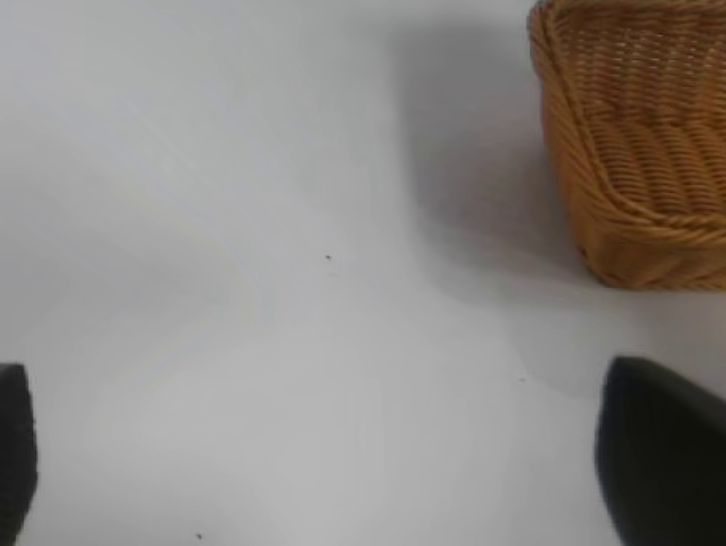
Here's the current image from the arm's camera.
Prompt: Straight-line distance, pixel (75, 478) to pixel (511, 91)?
(A) 10 inches
(B) 21 inches
(C) 15 inches
(D) 30 inches
Response: (C) 15 inches

Prompt: Straight-line distance, pixel (22, 499) to pixel (299, 230)?
(A) 28 inches
(B) 14 inches
Response: (B) 14 inches

Prompt: Straight-line distance, pixel (103, 60) to pixel (413, 497)?
(A) 6 inches
(B) 9 inches
(C) 22 inches
(D) 14 inches
Response: (D) 14 inches

Prompt: Pixel (511, 91) is how far from the camera?
(A) 7 inches
(B) 22 inches
(C) 13 inches
Response: (B) 22 inches

Prompt: Say the depth of pixel (75, 478).
(A) 15 inches
(B) 27 inches
(C) 8 inches
Response: (A) 15 inches

Prompt: Okay, pixel (103, 60) versus pixel (413, 497): which one's closer to the camera?
(A) pixel (103, 60)
(B) pixel (413, 497)
Response: (B) pixel (413, 497)

